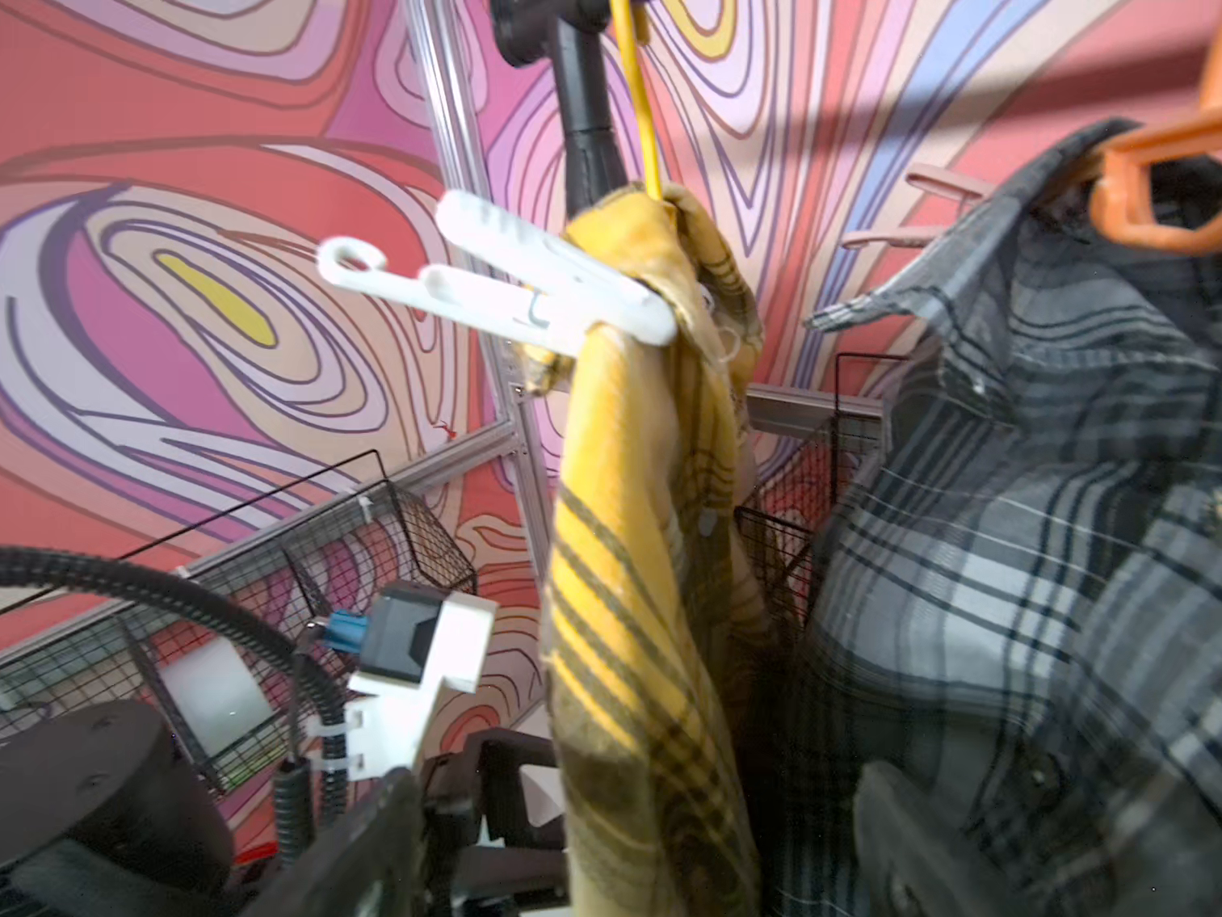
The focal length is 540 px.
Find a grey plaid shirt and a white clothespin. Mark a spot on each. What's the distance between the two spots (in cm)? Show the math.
Grey plaid shirt: pixel (1130, 614), depth ≈ 12.8 cm
White clothespin: pixel (581, 294), depth ≈ 13.3 cm
Offset across the image ≈ 14.9 cm
Depth offset = 13.3 - 12.8 = 0.5 cm
Total distance = √(offset across the image² + depth offset²) = √(14.9² + 0.5²) = 14.9 cm
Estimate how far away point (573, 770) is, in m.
0.117
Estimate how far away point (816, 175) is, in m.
0.408
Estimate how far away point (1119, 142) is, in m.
0.141
